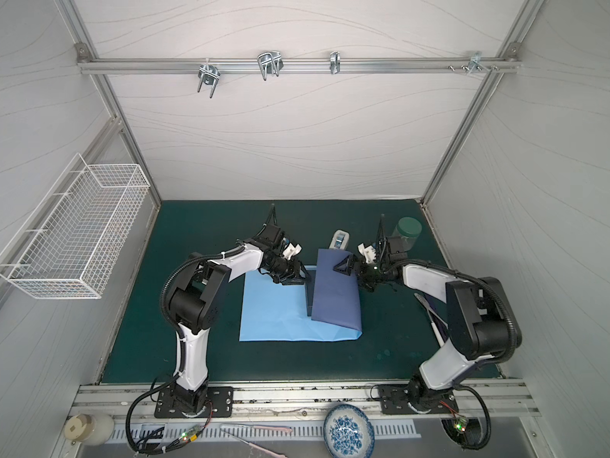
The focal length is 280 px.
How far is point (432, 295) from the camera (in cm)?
60.7
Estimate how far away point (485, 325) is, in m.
0.482
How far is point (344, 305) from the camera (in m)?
0.867
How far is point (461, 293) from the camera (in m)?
0.499
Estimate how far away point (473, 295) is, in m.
0.501
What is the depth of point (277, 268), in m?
0.844
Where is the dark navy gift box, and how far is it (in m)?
(309, 284), 0.913 m
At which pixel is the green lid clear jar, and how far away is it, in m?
(408, 229), 1.009 m
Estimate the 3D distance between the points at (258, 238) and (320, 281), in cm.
25.6
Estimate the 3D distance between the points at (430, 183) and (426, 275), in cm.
73.1
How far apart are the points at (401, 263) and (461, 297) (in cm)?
19.4
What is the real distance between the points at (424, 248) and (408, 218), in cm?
14.3
